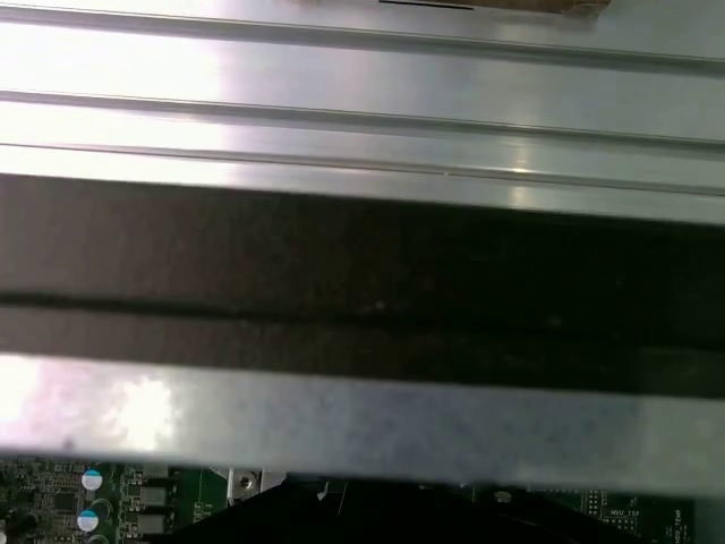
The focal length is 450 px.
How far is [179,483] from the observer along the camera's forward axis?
174 millimetres

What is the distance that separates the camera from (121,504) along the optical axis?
173 millimetres

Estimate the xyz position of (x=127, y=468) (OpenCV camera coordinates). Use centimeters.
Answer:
(-9.1, 7.5, 17.4)

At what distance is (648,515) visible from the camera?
0.177 metres

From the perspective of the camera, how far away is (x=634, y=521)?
0.177m

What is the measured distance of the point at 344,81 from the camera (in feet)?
0.657

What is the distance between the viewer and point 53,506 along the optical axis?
0.173 metres

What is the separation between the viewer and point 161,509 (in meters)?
0.170

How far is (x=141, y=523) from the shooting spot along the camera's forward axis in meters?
0.167

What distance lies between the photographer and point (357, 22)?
0.203m
